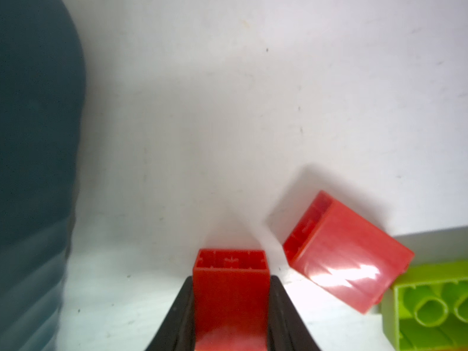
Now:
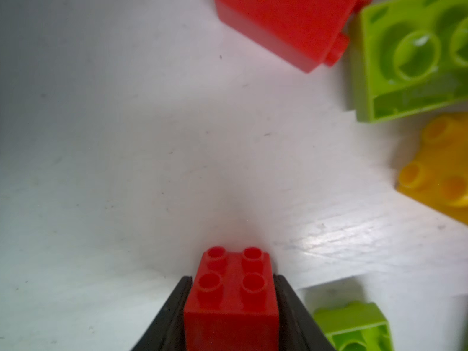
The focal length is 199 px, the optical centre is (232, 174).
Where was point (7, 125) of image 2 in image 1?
[90, 291]
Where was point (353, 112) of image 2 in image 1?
[377, 316]
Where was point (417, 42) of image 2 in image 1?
[429, 296]
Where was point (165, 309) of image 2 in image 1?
on the gripper
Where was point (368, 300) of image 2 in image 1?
out of view
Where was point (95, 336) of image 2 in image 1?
out of view
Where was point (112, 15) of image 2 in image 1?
[194, 231]
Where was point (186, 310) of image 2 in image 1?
on the gripper
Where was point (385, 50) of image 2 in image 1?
[406, 298]
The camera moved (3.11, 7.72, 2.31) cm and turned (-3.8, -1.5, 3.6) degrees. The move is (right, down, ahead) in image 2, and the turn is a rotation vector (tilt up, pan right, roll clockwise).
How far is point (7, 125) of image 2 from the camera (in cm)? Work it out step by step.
Match in image 1: (90, 291)
Lens distortion: small, but non-square pixels can throw off triangulation
Estimated depth ≈ 9.0 cm
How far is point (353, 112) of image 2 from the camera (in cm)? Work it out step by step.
Match in image 1: (377, 316)
Lens distortion: small, but non-square pixels can throw off triangulation
Estimated depth ≈ 7.7 cm
